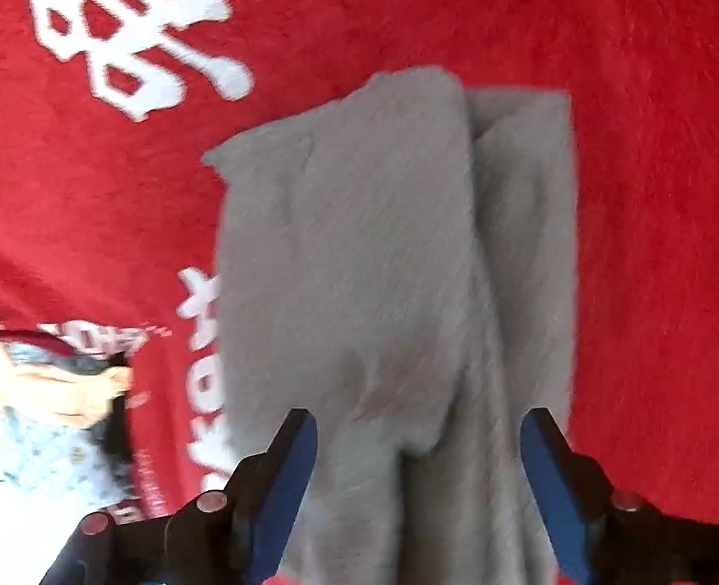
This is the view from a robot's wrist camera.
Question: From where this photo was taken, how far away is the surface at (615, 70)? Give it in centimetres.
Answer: about 13.9 cm

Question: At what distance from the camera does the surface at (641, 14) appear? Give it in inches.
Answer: about 4.9 in

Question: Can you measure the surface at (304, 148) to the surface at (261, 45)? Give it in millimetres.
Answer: about 67 mm

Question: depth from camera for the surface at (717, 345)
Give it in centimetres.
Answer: about 11.2 cm

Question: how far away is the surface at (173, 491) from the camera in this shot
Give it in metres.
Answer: about 0.730 m

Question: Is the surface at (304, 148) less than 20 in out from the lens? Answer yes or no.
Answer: yes

